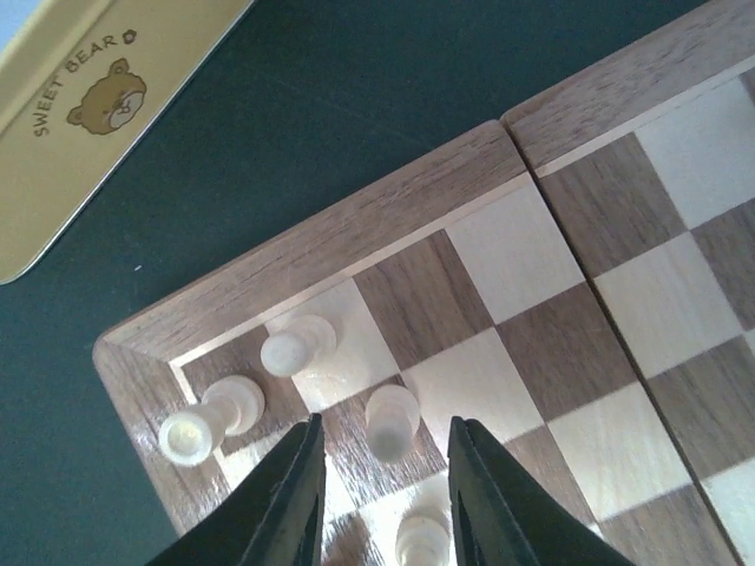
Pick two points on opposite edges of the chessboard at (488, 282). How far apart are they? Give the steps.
True size ~ 15.5 cm
Edge pixels: (191, 284), (747, 282)
Size in pixels = sqrt((747 - 191)**2 + (284 - 282)**2) = 556 px
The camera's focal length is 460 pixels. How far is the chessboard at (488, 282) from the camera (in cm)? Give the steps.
Depth = focal length * true size / size in pixels = 460 * 15.5 / 556 = 12.8 cm
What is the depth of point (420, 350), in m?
0.131
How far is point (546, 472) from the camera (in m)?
0.127
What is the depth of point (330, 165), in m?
0.159
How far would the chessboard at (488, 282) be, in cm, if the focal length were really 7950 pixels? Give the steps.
Depth = focal length * true size / size in pixels = 7950 * 15.5 / 556 = 221.6 cm
